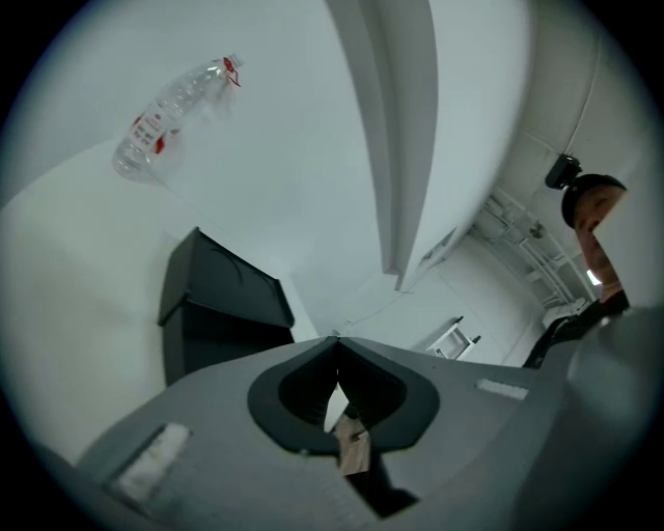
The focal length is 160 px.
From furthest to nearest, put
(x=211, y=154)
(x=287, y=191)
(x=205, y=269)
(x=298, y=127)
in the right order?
(x=287, y=191), (x=298, y=127), (x=211, y=154), (x=205, y=269)

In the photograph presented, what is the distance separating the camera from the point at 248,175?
14.10 inches

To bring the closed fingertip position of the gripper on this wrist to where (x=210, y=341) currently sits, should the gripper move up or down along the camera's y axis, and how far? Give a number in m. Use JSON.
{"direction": "down", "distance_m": 0.071}

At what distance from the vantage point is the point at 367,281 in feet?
4.792

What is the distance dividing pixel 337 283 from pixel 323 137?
0.925m

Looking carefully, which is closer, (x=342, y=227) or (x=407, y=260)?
(x=342, y=227)

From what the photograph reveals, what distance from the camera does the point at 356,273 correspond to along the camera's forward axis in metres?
1.184

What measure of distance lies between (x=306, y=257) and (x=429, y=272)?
1.887m

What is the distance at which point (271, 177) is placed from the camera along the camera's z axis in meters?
0.396

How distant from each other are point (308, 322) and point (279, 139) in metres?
0.646

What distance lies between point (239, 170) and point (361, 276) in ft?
3.682

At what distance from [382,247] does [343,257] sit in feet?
1.107

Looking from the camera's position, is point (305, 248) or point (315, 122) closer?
point (315, 122)

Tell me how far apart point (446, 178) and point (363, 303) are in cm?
168.0

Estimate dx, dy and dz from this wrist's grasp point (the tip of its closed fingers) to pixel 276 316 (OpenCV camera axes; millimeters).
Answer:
(-122, 54, 183)

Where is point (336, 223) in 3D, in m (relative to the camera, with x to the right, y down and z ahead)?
(0.013, -0.175, 0.678)

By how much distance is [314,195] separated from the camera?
516 mm

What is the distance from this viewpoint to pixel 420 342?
1694 mm

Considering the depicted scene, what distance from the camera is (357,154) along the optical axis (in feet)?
1.531

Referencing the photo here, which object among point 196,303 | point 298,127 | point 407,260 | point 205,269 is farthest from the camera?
point 407,260

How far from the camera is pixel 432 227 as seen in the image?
0.883m

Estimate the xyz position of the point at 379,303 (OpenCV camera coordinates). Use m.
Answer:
(0.591, 0.526, 1.960)

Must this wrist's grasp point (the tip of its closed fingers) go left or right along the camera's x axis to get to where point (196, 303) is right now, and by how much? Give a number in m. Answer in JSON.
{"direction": "left", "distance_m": 0.165}

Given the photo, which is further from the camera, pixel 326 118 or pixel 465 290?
pixel 465 290

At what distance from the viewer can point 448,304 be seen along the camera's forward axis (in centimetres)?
173.8

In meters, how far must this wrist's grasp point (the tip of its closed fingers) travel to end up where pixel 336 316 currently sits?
1.789

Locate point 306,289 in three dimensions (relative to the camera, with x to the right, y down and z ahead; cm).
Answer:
(-17.2, 17.1, 97.5)
